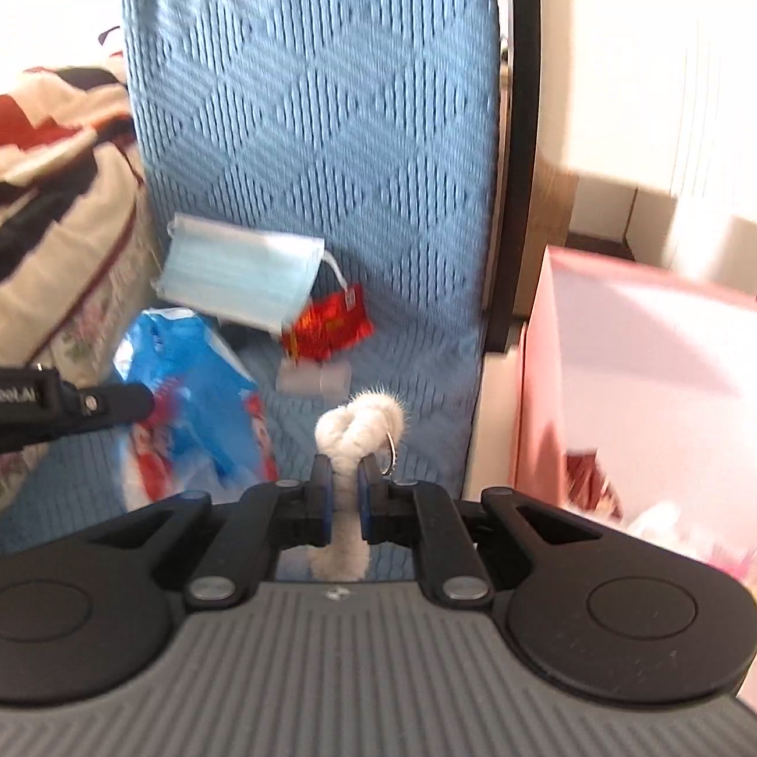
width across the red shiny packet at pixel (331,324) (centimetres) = 4.8
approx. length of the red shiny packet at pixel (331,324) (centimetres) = 8.2
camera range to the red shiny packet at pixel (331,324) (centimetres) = 38.2
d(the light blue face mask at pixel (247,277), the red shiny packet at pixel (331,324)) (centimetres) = 9.6
